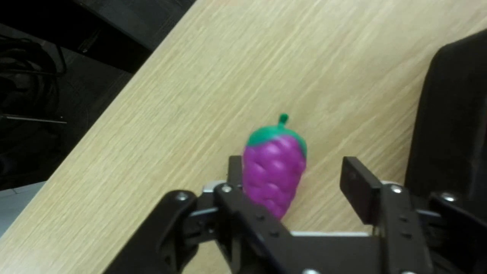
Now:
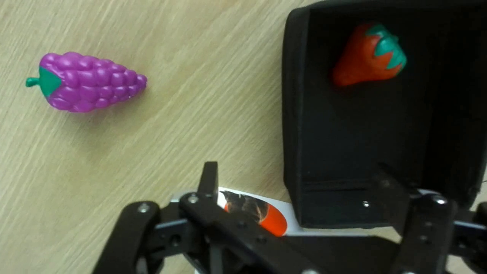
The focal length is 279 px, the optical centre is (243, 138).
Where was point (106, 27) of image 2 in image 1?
[269, 74]
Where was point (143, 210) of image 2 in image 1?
on the gripper
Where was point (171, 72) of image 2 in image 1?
[332, 124]
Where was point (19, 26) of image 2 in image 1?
[180, 70]
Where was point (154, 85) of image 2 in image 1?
[311, 137]
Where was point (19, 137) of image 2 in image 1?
[145, 189]
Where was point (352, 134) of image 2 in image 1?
out of view
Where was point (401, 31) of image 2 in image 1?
out of view
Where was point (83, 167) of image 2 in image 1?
hidden
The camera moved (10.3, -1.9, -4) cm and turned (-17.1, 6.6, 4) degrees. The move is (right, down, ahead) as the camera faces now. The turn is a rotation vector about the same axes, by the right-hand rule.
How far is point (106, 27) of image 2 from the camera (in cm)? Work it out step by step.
In image 1: (269, 74)
Lens distortion: small
Without the rotation = (269, 74) rotated by (17.1, -6.6, -4) degrees = (230, -24)
Disparity in x = 230 − 106 = 124 px
Pixels from centre = 230 − 243 = -13 px
Depth = (focal length × move right − pixels from centre × move ahead) / disparity = (279 × 10.3 − (-13) × (-4)) / 124 = (2873.7 − 52) / 124 = 2821.7 / 124 = 22.8 cm
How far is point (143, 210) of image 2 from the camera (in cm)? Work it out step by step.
In image 1: it moves with the camera, so can't triangulate
Depth ≈ 10.4 cm
